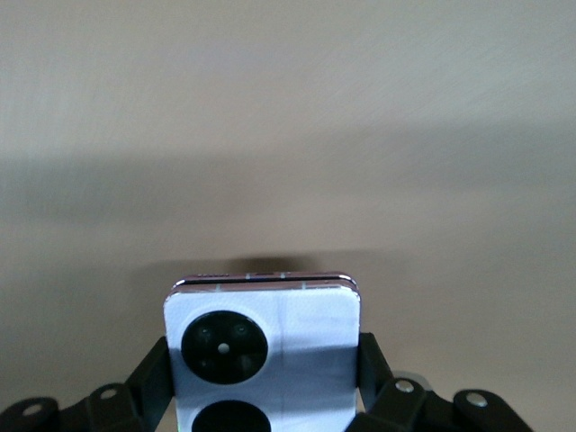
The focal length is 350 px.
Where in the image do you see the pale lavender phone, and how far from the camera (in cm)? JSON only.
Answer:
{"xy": [264, 337], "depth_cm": 12.6}

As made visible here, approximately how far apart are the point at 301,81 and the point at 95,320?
15.6cm

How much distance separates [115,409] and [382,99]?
0.511 ft

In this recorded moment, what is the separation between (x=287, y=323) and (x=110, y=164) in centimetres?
10.9

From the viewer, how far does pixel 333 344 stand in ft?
0.431

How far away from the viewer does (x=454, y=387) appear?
0.649ft

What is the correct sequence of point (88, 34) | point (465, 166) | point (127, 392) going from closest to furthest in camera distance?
1. point (127, 392)
2. point (88, 34)
3. point (465, 166)

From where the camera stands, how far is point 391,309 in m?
0.184

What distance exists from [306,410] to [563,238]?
0.517 ft

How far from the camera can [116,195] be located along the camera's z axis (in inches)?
6.43

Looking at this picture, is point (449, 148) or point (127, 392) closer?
point (127, 392)

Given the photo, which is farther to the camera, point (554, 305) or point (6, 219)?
point (554, 305)

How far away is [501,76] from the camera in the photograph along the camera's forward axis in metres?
0.160

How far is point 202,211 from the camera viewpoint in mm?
167

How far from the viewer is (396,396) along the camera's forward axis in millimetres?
103

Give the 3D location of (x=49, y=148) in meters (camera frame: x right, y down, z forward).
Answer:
(-0.110, -0.032, 0.157)

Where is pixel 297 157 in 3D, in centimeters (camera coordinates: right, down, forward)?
(0.3, -2.8, 16.4)

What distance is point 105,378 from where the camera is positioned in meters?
0.185
